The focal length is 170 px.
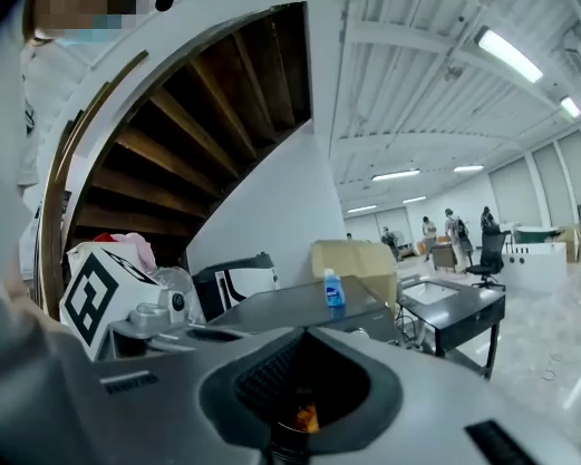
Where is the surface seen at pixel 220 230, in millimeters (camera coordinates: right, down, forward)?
(-723, -28, 1686)

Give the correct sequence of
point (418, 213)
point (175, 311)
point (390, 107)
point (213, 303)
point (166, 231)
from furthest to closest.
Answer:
1. point (418, 213)
2. point (390, 107)
3. point (166, 231)
4. point (213, 303)
5. point (175, 311)

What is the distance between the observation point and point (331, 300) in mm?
454

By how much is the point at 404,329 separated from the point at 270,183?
70.12 inches

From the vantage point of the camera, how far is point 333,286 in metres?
0.456

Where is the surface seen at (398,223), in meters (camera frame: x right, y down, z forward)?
(3.091, -0.297, 4.245)

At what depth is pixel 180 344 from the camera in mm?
88

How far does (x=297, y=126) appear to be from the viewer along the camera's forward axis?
167.1cm

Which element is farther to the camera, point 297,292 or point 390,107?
point 390,107

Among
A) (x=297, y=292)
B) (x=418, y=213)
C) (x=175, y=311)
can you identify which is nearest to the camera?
(x=175, y=311)

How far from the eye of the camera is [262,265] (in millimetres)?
1259

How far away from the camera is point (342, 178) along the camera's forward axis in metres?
3.563

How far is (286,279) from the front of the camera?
1582 millimetres

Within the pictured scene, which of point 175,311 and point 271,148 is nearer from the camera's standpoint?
point 175,311

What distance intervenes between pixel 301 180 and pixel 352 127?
1.233 metres

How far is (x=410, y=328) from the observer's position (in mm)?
967

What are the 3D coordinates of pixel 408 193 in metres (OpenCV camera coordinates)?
(3.234, -1.140, 3.948)

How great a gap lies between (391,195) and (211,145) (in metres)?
4.334

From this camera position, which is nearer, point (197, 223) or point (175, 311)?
point (175, 311)

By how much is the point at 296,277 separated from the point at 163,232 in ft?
4.307

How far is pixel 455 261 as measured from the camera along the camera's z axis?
2689 mm

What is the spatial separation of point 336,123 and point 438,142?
79.84 inches

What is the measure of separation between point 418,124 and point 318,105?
5.911 feet
